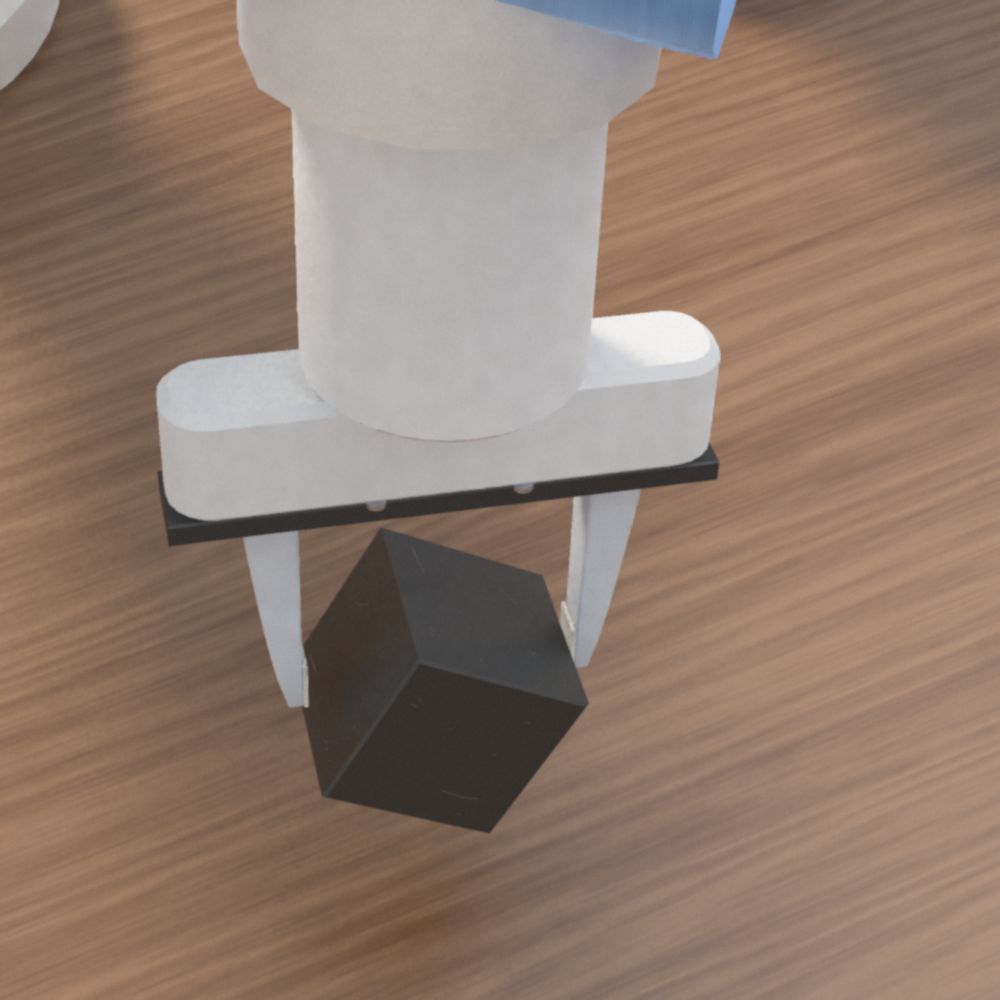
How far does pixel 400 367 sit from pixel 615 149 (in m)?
0.336

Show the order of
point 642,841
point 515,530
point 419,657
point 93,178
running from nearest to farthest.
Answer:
point 419,657 → point 642,841 → point 515,530 → point 93,178

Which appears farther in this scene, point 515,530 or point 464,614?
point 515,530

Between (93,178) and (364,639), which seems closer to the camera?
(364,639)

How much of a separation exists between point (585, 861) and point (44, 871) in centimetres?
15.7

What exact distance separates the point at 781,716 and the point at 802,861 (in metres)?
0.046

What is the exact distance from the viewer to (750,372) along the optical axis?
27.40 inches

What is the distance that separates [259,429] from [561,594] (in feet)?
0.736

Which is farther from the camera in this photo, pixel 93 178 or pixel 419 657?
pixel 93 178

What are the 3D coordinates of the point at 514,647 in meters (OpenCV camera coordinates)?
(0.004, 0.036, 0.509)

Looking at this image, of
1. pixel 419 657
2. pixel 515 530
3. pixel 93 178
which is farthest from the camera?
pixel 93 178

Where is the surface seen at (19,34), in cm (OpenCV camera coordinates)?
(-16.8, -16.2, 72.8)

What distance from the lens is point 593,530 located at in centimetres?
49.4

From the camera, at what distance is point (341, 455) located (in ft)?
1.491

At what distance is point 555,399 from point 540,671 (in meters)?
0.092

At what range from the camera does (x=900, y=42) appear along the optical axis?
2.522ft

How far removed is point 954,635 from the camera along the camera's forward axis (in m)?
0.652

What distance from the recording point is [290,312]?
2.298ft

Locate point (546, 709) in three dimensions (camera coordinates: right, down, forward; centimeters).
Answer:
(1.1, 5.1, 50.4)

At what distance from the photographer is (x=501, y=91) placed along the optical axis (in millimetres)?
372

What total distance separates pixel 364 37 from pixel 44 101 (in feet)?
1.316

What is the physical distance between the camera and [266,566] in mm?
478

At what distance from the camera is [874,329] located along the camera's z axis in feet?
2.317
